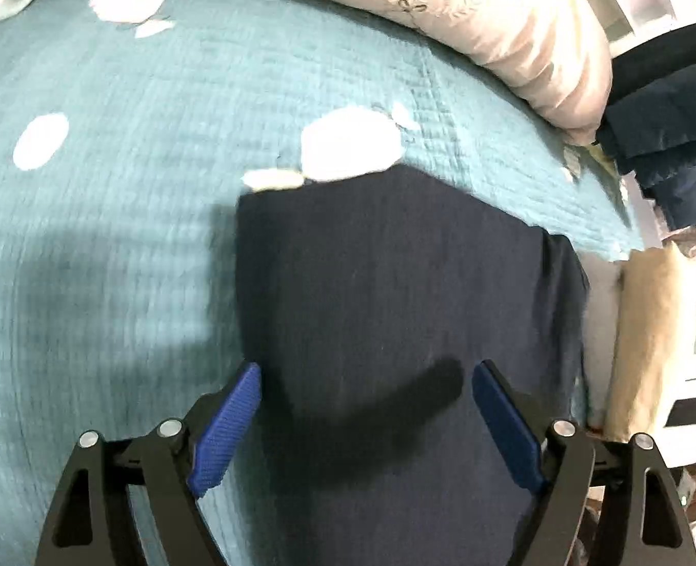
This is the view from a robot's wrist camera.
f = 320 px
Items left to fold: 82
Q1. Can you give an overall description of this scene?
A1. A two-fingered gripper with blue pads is held over a dark piece of cloth lying on a teal bedcover with pale patches. A pale pinkish, pillow-like item lies near the top, and more fabric in dark and tan tones is along the right side.

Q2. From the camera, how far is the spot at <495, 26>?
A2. 23.8 cm

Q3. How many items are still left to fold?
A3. There are 82 items left to fold.

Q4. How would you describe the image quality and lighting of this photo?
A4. Brightly lit, slightly soft, with visible shadows.

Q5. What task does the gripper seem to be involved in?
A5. It seems to be handling or folding a dark piece of fabric laid on a bed.

